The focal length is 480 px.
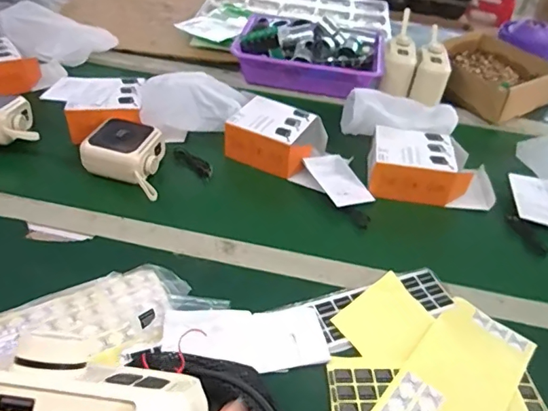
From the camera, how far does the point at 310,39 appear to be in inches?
35.43

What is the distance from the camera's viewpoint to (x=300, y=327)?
505mm

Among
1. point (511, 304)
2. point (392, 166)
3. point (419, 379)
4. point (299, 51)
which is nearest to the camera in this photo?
point (419, 379)

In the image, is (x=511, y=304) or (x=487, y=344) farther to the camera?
(x=511, y=304)

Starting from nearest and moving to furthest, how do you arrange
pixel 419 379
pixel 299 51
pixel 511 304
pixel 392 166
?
1. pixel 419 379
2. pixel 511 304
3. pixel 392 166
4. pixel 299 51

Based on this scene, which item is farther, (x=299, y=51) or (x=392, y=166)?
(x=299, y=51)

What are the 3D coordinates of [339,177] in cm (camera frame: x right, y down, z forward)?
(9.4, -4.1, 70.7)

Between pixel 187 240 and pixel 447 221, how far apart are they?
366 millimetres

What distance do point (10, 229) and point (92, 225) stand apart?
101mm

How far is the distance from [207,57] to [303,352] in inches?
28.00

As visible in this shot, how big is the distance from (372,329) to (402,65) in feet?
1.720

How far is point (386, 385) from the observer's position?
0.472 m

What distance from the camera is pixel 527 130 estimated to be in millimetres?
888

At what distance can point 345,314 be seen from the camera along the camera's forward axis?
52.5 cm

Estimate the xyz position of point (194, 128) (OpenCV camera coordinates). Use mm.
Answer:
(-128, -125, 776)

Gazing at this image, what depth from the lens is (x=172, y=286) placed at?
53.1 cm

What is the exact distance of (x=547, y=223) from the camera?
67.6 centimetres

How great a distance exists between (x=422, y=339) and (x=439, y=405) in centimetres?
7.0

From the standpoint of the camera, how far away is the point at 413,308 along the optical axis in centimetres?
53.4

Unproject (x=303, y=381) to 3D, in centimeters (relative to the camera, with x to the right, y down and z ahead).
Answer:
(2.8, 16.8, 46.6)

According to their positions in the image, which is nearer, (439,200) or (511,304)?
(511,304)

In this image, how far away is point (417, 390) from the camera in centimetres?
47.0

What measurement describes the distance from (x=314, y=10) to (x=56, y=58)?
24.72 inches
